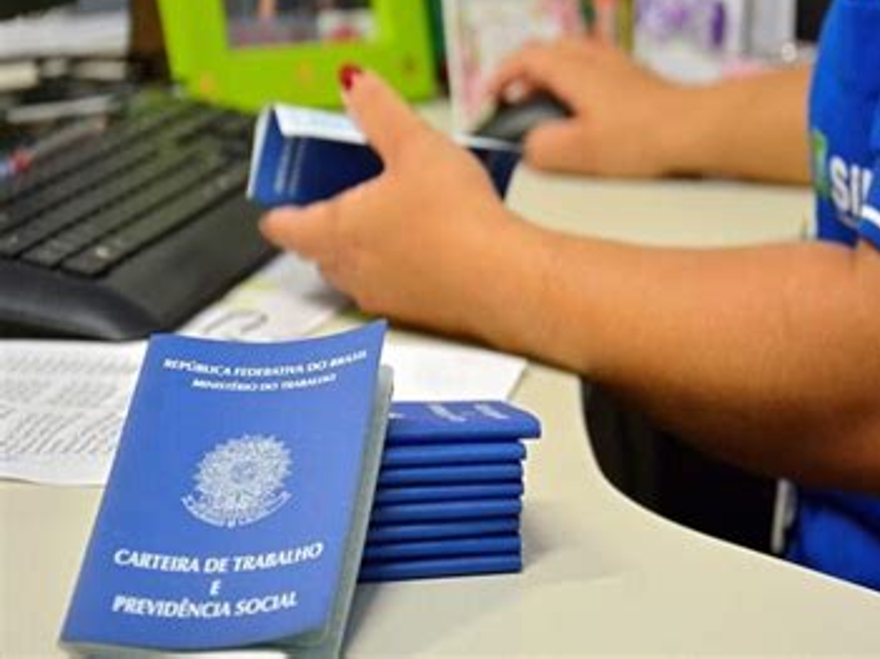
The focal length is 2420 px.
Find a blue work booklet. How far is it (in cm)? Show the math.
Position in the image: (334, 156)
Edge pixels: (251, 156), (517, 159)
Apparent size = sqrt((517 - 251)^2 + (159 - 156)^2) = 266 px
Real size ≈ 13.8 cm
Distance = focal length * real size / apparent size = 2420 * 13.8 / 266 = 125.5 cm
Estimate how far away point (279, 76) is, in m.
1.578
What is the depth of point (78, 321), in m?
1.184
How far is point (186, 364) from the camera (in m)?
1.030
